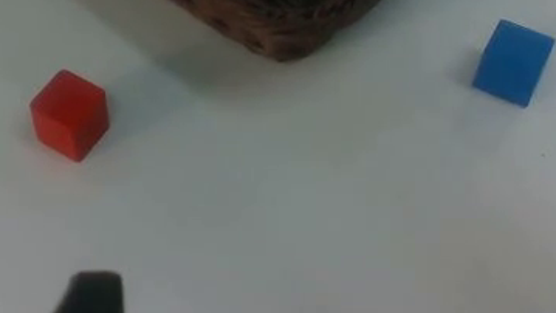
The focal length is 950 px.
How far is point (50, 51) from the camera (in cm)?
52.8
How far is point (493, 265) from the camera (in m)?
0.438
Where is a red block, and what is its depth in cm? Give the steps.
Pixel: (68, 115)
Endpoints: (34, 96), (104, 133)
Size in the image = √((104 - 34)² + (133 - 96)²) = 79 px
Actual size ≈ 4.1 cm
Distance = focal length · actual size / size in the image = 950 · 4.1 / 79 = 49.3 cm
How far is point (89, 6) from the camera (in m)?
0.551
